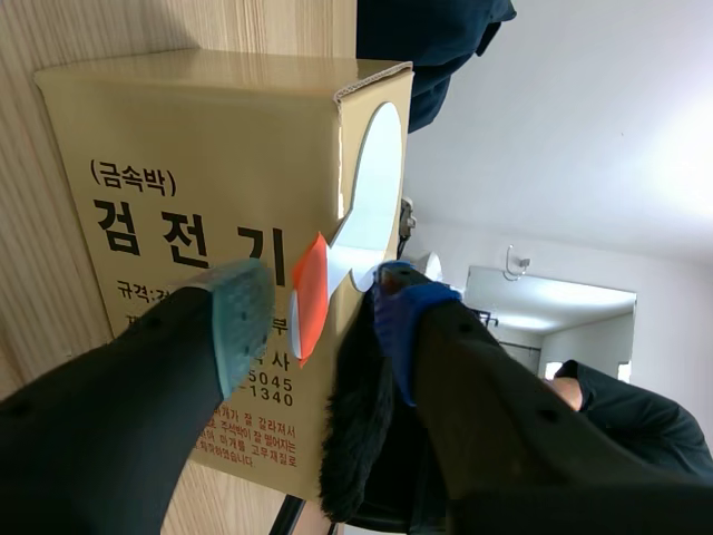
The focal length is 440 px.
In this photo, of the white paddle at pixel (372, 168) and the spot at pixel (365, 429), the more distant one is the spot at pixel (365, 429).
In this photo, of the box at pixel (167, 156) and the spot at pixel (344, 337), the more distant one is the spot at pixel (344, 337).
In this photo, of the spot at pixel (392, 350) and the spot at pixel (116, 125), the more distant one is the spot at pixel (116, 125).
